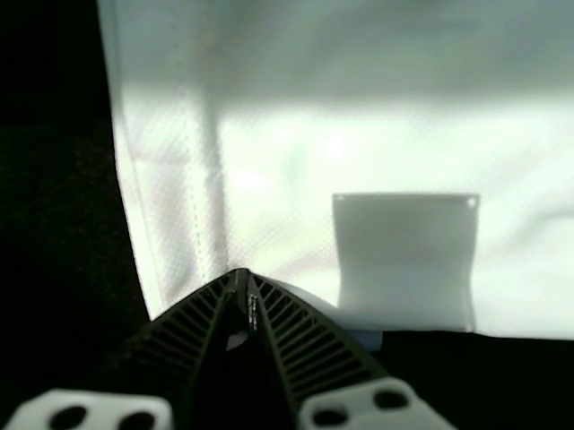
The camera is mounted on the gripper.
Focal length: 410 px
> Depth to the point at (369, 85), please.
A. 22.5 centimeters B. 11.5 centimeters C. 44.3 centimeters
B. 11.5 centimeters
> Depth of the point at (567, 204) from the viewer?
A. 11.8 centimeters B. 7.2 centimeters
A. 11.8 centimeters
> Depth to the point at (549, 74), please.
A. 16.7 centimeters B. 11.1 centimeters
B. 11.1 centimeters
